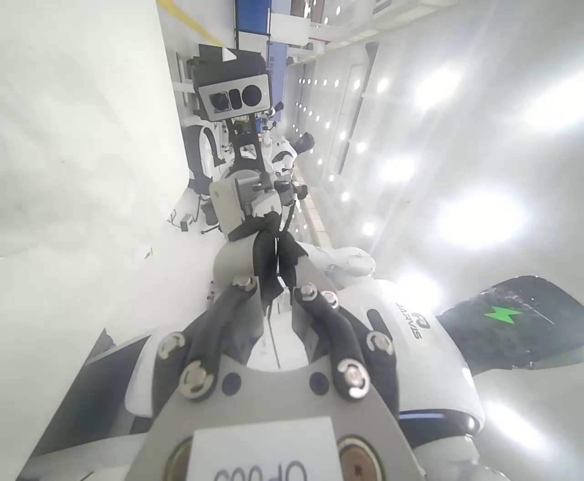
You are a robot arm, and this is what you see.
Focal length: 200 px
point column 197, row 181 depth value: 2.42 m
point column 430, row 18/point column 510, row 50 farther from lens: point column 430, row 18
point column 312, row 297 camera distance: 0.09 m
